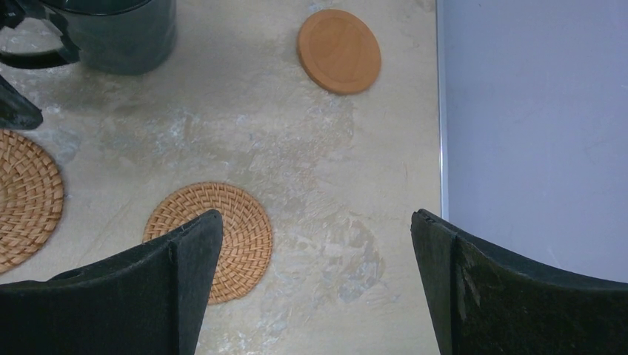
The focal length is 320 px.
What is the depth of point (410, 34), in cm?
36.5
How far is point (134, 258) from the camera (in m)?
0.088
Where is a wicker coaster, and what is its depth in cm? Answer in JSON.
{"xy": [247, 240], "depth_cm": 26.6}
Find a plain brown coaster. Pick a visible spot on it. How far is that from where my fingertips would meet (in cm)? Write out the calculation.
Where the fingertips would meet: pixel (316, 215), depth: about 15.0 cm
Plain brown coaster: pixel (336, 42), depth: about 32.1 cm
Ahead = object depth - fingertip depth = 32.1 - 15.0 = 17.1 cm
Right of the fingertips: about 1.8 cm
Down from the fingertips: about -15.6 cm
Straight-line distance = sqrt(ahead^2 + right^2 + down^2) = sqrt(17.1^2 + 1.8^2 + (-15.6)^2) = 23.2 cm
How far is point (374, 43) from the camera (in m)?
0.337
